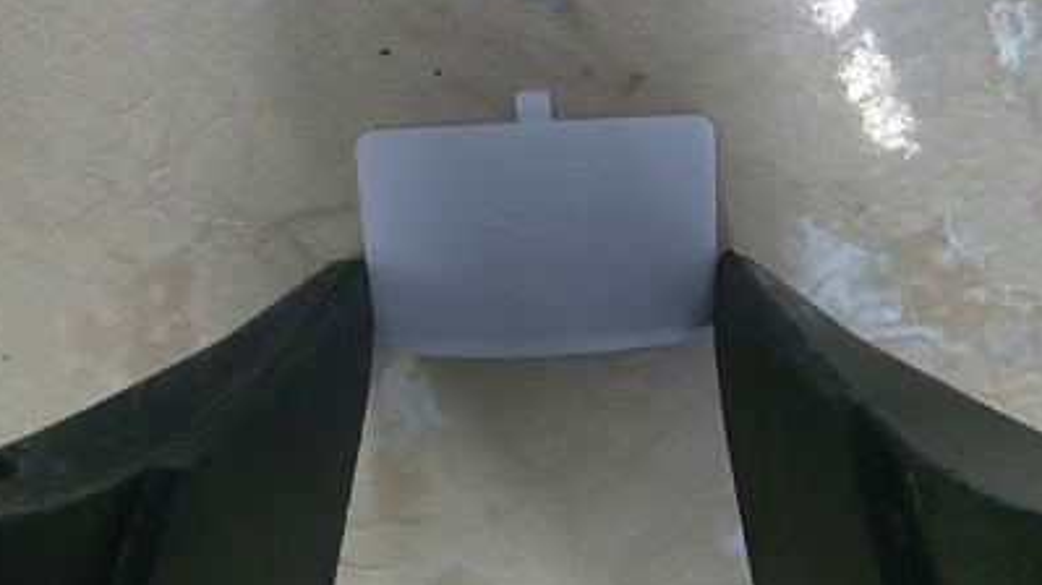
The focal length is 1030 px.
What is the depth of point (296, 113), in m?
0.141
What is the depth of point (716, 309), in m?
0.141
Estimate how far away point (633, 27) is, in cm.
13.7
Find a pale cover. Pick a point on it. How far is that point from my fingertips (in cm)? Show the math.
Where the fingertips would meet: pixel (536, 278), depth ~ 14.9 cm
Pale cover: pixel (539, 231), depth ~ 14.0 cm
Ahead = object depth - fingertip depth = 14.0 - 14.9 = -0.9 cm
Right of the fingertips ~ 0.1 cm
Down from the fingertips ~ -0.7 cm
Total distance = sqrt(ahead**2 + right**2 + down**2) = sqrt((-0.9)**2 + 0.1**2 + (-0.7)**2) = 1.1 cm
